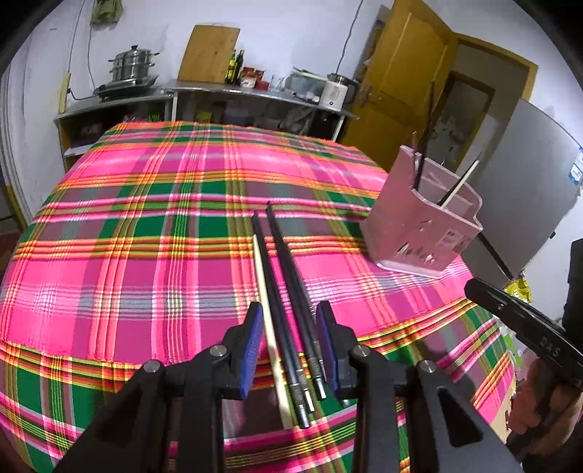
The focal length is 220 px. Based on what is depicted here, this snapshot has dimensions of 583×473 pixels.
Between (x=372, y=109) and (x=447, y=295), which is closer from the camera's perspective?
(x=447, y=295)

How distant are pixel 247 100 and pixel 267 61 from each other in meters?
0.344

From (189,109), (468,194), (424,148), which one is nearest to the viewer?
(424,148)

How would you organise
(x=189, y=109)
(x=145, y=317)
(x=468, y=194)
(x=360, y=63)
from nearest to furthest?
(x=145, y=317)
(x=468, y=194)
(x=189, y=109)
(x=360, y=63)

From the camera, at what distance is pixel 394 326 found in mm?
214

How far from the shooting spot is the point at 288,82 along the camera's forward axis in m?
1.272

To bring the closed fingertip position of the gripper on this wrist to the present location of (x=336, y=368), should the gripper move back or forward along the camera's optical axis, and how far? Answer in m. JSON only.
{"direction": "back", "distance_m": 0.059}

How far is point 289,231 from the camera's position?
0.274 metres

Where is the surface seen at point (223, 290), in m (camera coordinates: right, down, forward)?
(-0.059, 0.036, 0.196)

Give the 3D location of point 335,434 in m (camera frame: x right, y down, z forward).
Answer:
(0.037, 0.145, 0.129)

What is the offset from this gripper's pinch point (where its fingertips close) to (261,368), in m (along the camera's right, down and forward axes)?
(-0.021, 0.058, 0.027)

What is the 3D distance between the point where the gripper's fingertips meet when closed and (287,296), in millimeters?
81

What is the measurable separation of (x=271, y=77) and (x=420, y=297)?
161.2cm

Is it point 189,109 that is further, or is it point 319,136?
point 319,136

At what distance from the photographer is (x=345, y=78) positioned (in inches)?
39.97

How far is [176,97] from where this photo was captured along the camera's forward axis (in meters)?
0.826

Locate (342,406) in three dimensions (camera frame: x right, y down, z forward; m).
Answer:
(0.044, 0.128, 0.147)

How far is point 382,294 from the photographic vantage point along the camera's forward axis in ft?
0.795

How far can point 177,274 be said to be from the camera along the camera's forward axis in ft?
0.633

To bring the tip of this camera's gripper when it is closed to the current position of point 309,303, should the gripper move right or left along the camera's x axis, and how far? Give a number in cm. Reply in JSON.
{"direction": "right", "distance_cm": 2.0}

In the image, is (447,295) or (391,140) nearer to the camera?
(447,295)

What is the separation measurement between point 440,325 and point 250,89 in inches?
56.06

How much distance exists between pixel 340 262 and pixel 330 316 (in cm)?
16.4

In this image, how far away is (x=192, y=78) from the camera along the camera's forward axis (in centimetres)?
103.2

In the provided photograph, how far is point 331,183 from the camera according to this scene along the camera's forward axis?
398 millimetres

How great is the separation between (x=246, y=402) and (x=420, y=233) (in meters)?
0.254

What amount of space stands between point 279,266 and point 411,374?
18.1cm
